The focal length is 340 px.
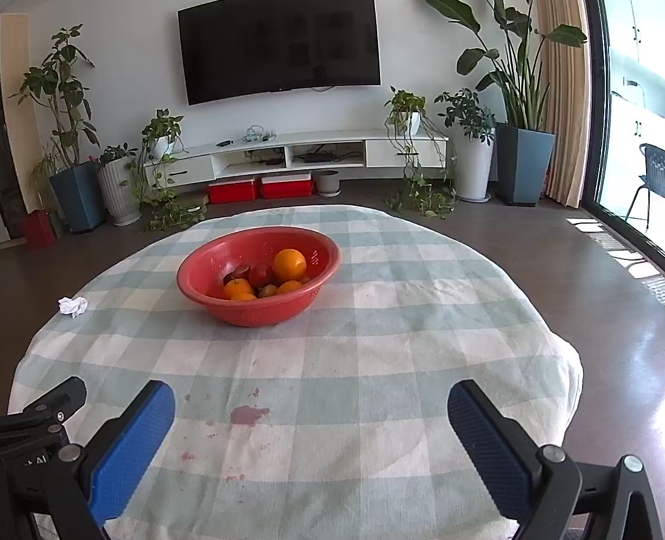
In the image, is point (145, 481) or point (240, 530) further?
point (145, 481)

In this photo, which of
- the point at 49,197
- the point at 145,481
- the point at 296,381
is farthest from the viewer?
the point at 49,197

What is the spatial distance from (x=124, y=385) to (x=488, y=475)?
339 millimetres

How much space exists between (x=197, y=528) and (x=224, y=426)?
3.81 inches

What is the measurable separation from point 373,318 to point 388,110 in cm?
218.2

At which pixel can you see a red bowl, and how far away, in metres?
[207,262], 0.422 metres

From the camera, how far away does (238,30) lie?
1785 mm

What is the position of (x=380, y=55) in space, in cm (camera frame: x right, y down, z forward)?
(34.9, -147.1, 192.6)

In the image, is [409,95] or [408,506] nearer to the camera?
[408,506]

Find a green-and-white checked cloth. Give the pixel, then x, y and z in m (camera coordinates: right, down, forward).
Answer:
[363,347], at (0.032, 0.078, 0.331)

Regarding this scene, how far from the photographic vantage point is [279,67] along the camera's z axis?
1951mm

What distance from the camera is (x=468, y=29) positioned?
1777 mm

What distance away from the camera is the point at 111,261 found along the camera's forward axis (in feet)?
5.464

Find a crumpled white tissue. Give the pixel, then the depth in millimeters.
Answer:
[73, 304], 380 millimeters

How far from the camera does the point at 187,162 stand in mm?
1983

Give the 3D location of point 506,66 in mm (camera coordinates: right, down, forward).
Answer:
(1228, -1420, 1762)

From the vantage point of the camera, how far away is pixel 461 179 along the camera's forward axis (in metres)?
2.049

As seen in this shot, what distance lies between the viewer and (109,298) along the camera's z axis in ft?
1.375

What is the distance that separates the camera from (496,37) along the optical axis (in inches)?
70.76

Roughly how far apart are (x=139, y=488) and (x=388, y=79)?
2.413 meters
